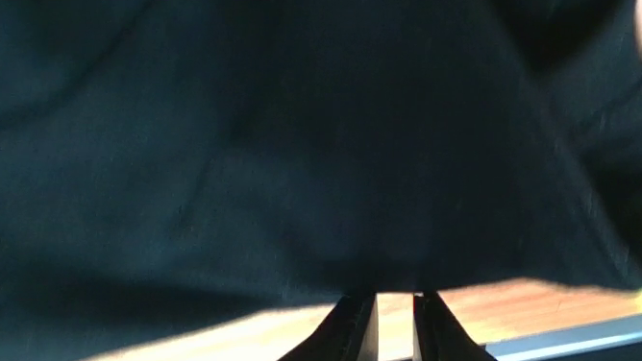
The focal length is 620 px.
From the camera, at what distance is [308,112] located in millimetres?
113

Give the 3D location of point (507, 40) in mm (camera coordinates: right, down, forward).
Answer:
(30, -22, 97)

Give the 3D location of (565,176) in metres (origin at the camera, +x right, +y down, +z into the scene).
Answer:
(0.050, -0.001, 0.123)

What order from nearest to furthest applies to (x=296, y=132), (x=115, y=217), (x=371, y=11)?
1. (x=371, y=11)
2. (x=296, y=132)
3. (x=115, y=217)

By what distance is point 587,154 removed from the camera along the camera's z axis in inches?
4.80

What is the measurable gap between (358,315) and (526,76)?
0.056 meters

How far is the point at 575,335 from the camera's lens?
243 millimetres

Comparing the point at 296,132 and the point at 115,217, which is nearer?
the point at 296,132

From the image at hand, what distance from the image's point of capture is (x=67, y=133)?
119 mm

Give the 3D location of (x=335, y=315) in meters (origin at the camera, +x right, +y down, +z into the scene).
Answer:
(0.003, 0.027, 0.124)

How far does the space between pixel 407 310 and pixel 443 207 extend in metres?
0.090

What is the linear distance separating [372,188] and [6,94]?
67 millimetres

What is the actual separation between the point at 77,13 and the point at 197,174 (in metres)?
0.039

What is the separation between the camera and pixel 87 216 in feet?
0.455

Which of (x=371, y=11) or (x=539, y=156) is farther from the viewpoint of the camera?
(x=539, y=156)

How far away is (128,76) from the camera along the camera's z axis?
0.108 metres

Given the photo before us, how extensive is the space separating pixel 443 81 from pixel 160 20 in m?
0.046

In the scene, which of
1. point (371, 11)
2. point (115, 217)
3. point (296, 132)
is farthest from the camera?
point (115, 217)

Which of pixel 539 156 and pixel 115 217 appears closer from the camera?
pixel 539 156

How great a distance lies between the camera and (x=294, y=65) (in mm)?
105

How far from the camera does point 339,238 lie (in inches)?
5.54

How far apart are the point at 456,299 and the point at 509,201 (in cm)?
8.3

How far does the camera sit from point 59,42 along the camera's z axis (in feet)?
0.339
